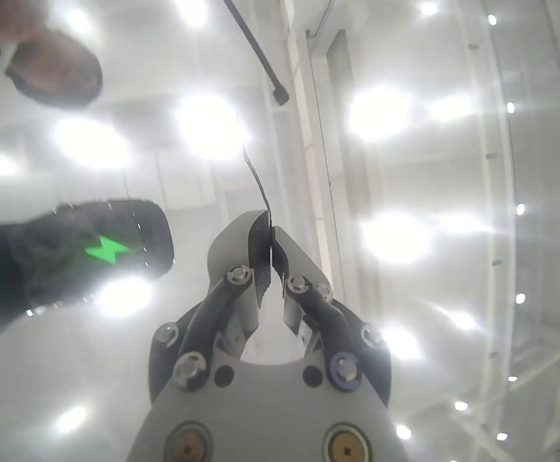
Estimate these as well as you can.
[request] Depth to point (62,141), please.
[reply] 361 cm.
[request] Need depth of point (310,117) from the camera.
[reply] 441 cm.
[request] Next, the distance between point (416,356) and point (105,215).
[reply] 568 cm.
[request] Is point (425,330) set back farther from the camera than point (105,215)? (Y/N)
[reply] Y.
[request] Can you tell if point (397,185) is more than 200 cm away from the camera? (Y/N)
[reply] Y.
[request] How far is point (310,117) located from point (418,134)?
[reply] 209 cm.
[request] How far away does point (416,356) sit from the point where this was shot?
[reply] 416 cm.
